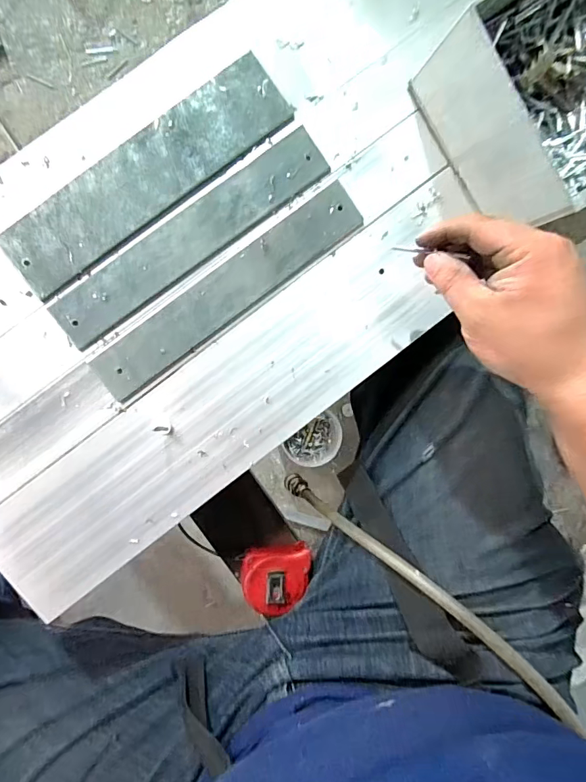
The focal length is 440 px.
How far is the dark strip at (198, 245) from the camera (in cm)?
34.7
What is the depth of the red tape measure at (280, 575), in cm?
45.4
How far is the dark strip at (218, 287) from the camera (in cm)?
35.3
